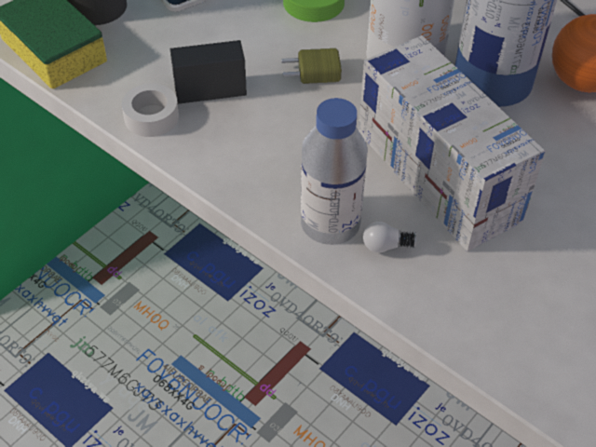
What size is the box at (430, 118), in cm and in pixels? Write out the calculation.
Physical span: about 18.4 cm
Endpoints: (373, 56), (523, 220)
Span in the image = sqrt((523 - 373)^2 + (220 - 56)^2) = 222 px
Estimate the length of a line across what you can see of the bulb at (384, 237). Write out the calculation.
Physical span: about 4.2 cm
Endpoints: (363, 237), (415, 237)
Span in the image = 415 - 363 = 52 px
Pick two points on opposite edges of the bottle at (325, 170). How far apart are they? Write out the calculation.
Physical span: about 4.8 cm
Endpoints: (302, 170), (365, 172)
Span in the image = sqrt((365 - 302)^2 + (172 - 170)^2) = 63 px
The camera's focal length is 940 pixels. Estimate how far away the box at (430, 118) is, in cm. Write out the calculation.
Distance from the camera = focal length * physical span / span in the image = 940 * 18.4 / 222 = 77.9 cm
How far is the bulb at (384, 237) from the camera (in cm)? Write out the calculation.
Distance from the camera = focal length * physical span / span in the image = 940 * 4.2 / 52 = 75.9 cm
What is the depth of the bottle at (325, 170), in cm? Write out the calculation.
Distance from the camera = focal length * physical span / span in the image = 940 * 4.8 / 63 = 71.6 cm
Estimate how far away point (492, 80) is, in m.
0.849
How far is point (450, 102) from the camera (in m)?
0.749
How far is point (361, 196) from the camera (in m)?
0.746
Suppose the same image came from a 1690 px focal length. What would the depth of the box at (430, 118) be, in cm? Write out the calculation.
Distance from the camera = focal length * physical span / span in the image = 1690 * 18.4 / 222 = 140.1 cm
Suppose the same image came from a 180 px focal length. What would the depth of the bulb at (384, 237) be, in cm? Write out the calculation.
Distance from the camera = focal length * physical span / span in the image = 180 * 4.2 / 52 = 14.5 cm
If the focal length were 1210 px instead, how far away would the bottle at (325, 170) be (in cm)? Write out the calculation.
Distance from the camera = focal length * physical span / span in the image = 1210 * 4.8 / 63 = 92.2 cm
